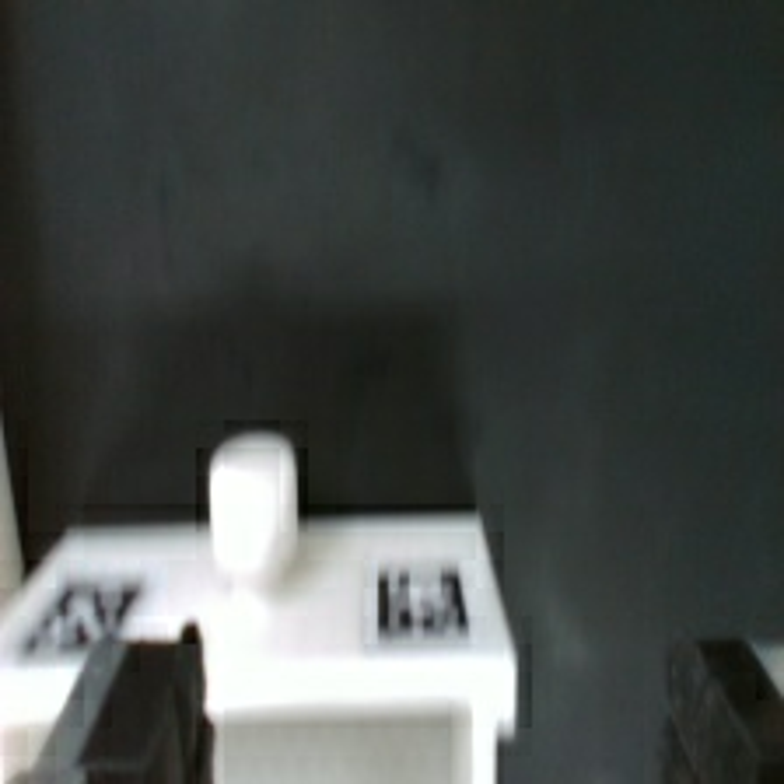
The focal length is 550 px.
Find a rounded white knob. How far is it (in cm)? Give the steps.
Pixel: (250, 474)
Opposite edges: (211, 509), (295, 509)
Apparent size = 295 - 211 = 84 px
Real size ≈ 1.9 cm
Depth = focal length × real size / apparent size = 550 × 1.9 / 84 = 12.4 cm
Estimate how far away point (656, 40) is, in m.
0.139
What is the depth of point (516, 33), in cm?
13.8
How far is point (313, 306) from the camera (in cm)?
14.7
